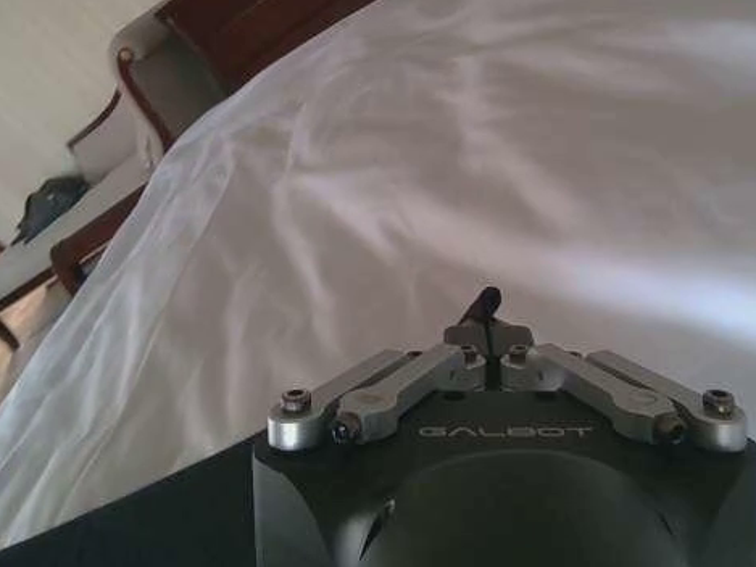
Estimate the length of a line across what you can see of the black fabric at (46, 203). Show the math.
True span ≈ 43.7 cm
Edges: (17, 230), (79, 175)
Span in pixels = √((79 - 17)² + (230 - 175)²) = 83 px
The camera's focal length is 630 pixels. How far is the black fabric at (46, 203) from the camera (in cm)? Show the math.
Distance from the camera = focal length · true span / span in pixels = 630 · 43.7 / 83 = 331.7 cm
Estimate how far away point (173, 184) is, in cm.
116.3
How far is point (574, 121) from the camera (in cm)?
45.3
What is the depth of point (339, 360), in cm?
42.7
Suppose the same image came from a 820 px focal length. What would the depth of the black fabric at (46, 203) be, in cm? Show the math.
Distance from the camera = focal length · true span / span in pixels = 820 · 43.7 / 83 = 431.7 cm
